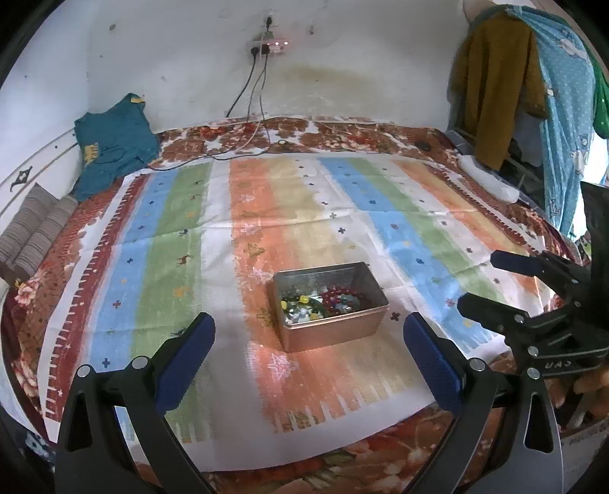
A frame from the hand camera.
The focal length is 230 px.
Question: Determine whether pixel (260, 169) or pixel (451, 261) is closer to the camera.
Answer: pixel (451, 261)

Question: Which is the closer of the two, pixel (492, 157) or pixel (314, 435)?
Answer: pixel (314, 435)

Question: Give me the range from the camera to pixel (268, 88). [centimetres]
Answer: 91.0 centimeters

Question: How far from the camera would you say pixel (404, 127) is? [centimetres]
Answer: 114.1 centimeters

Question: How far does pixel (323, 192) lie from the point of view of this shot? [centimetres]
Answer: 62.6 centimeters

Question: What is the Euclidean distance between pixel (404, 127) and pixel (268, 88)? [centimetres]
Answer: 78.7 centimeters

Question: Compute the norm of the vector from pixel (451, 261) to pixel (492, 157). [centimetres]
Answer: 87.1 centimeters

